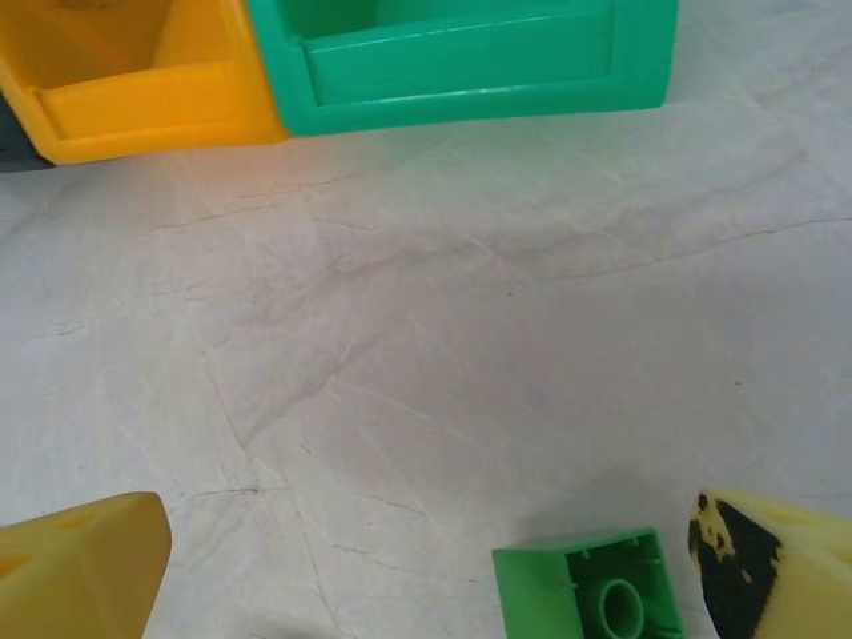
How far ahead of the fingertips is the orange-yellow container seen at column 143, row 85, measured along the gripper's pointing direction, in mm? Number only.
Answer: 139
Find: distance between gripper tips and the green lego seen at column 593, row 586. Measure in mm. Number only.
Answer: 54
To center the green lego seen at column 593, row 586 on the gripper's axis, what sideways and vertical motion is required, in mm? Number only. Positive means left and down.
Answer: [-39, +36]
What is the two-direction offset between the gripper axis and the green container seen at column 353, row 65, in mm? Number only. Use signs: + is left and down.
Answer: [+23, -72]
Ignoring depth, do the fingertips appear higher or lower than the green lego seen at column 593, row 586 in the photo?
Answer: higher
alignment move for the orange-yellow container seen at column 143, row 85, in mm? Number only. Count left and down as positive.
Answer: [+103, -66]
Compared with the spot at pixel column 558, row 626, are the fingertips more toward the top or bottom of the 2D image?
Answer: top
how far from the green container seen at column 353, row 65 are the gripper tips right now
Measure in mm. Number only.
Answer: 135
